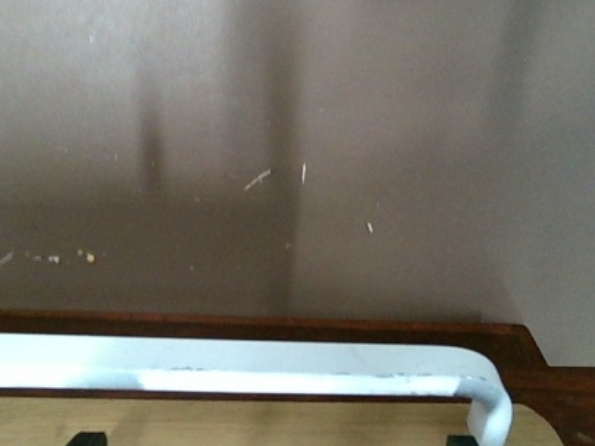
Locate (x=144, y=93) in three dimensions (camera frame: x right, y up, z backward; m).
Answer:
(-0.069, 0.059, -0.262)

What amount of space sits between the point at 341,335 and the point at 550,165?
14.1 centimetres

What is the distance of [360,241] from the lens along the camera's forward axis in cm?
30.5

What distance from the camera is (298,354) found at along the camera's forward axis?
162mm

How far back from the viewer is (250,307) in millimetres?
326

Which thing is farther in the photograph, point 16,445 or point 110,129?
point 110,129

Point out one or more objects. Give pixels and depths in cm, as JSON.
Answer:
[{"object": "handle", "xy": [196, 368], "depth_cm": 15.3}]

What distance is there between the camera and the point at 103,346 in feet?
0.523

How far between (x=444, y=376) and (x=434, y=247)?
0.154m

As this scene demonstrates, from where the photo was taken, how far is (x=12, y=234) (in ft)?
0.980

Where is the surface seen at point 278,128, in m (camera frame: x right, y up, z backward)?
(-0.009, 0.045, -0.272)

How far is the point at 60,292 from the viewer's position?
31.8 centimetres

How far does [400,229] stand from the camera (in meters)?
0.302

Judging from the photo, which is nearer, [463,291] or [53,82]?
[53,82]

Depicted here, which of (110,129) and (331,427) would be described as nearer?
(331,427)

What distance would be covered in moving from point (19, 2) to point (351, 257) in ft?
0.641

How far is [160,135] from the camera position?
27.3cm

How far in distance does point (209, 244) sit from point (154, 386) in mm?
154
